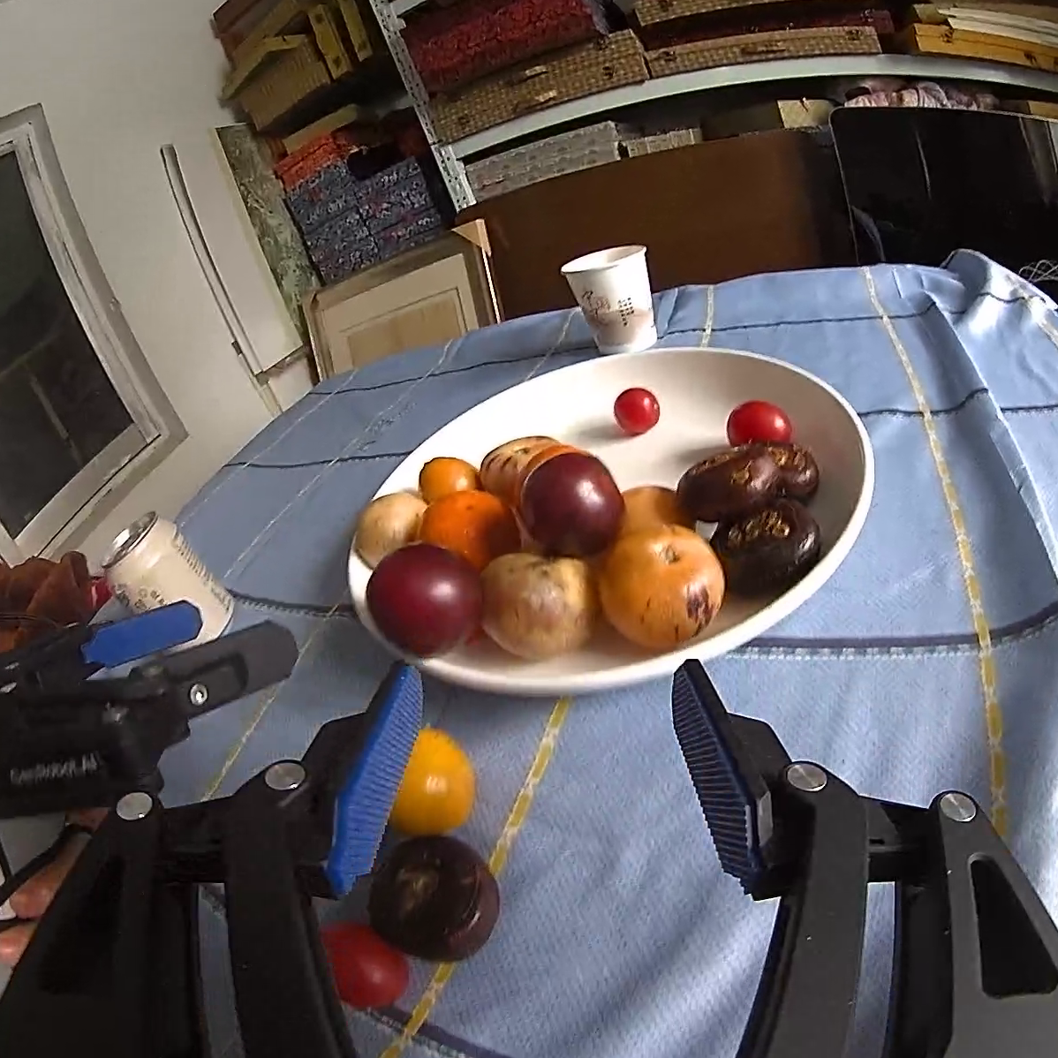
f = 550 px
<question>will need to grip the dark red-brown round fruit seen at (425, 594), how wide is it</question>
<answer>I'd say 3.8 centimeters.</answer>
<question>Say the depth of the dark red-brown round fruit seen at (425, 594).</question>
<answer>It's about 17.2 centimeters away.</answer>
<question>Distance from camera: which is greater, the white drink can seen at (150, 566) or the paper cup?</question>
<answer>The paper cup is farther.</answer>
